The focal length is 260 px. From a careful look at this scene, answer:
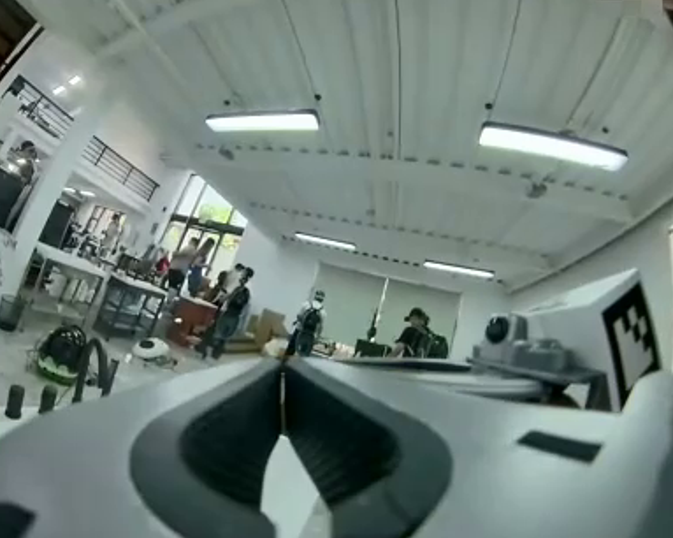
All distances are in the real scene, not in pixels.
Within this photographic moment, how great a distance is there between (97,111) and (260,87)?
1719mm

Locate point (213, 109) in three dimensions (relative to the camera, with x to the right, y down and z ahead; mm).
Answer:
(-1258, -1680, 2268)

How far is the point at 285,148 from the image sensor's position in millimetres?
2756

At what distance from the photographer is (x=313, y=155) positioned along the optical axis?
9.011ft

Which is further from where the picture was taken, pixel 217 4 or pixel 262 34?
pixel 262 34

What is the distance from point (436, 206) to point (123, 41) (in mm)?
3768

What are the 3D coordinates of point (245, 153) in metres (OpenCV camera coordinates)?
(-1.105, -1.426, 2.929)

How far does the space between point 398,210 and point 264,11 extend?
2867 mm

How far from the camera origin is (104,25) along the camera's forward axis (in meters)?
1.154

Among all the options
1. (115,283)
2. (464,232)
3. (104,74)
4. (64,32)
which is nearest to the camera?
(64,32)

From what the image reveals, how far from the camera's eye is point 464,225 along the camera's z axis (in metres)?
3.606

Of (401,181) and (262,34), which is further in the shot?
(401,181)

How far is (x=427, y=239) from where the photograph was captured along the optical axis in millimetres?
4231

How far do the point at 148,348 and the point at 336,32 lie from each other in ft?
10.927

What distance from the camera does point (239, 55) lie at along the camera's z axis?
1.574 meters

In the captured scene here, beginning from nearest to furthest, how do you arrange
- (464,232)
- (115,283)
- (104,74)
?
1. (104,74)
2. (115,283)
3. (464,232)

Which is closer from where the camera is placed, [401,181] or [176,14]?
[176,14]

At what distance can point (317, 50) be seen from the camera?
4.881 feet

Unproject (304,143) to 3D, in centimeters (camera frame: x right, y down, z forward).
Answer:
(-30.8, -134.6, 261.9)

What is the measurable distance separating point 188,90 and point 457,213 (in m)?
3.435

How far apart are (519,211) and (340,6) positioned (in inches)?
112.91

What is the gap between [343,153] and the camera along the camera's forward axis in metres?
2.660

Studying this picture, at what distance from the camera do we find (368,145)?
244.7cm
